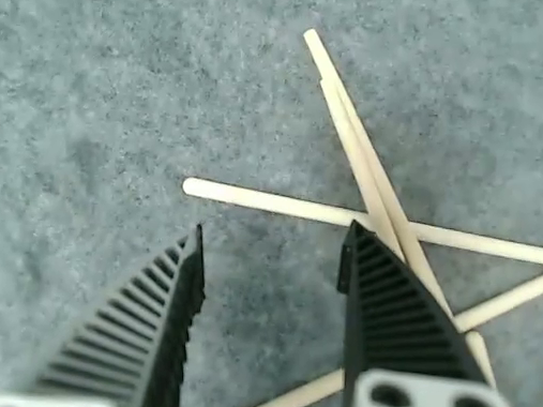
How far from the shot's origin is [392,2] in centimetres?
17.8

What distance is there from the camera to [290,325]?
158 mm

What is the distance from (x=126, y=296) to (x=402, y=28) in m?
0.138

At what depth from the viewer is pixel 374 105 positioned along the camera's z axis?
6.79 inches

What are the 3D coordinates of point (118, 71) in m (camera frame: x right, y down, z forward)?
(-0.051, -0.044, 0.157)

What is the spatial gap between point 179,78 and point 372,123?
69 mm

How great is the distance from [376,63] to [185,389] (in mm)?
127

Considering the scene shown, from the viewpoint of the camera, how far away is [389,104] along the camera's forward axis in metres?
0.174

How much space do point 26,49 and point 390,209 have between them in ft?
0.429

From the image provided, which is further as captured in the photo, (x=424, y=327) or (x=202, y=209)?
(x=202, y=209)

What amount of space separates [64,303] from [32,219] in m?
0.028

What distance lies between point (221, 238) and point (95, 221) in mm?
40

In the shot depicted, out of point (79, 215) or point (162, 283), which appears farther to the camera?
point (79, 215)

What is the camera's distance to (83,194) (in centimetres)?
15.1

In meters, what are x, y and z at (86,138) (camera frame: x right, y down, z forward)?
(-0.059, -0.021, 0.153)

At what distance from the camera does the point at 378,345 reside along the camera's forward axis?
9.0 centimetres

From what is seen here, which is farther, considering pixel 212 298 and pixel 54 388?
pixel 212 298

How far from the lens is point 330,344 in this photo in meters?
0.160

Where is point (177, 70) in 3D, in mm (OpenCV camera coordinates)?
(-32, -45, 160)

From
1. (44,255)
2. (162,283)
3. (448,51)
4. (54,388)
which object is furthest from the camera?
(448,51)

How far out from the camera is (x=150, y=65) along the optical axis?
0.521 ft

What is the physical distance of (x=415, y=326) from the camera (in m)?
0.094

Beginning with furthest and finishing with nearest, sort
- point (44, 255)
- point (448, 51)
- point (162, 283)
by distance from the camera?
point (448, 51)
point (44, 255)
point (162, 283)
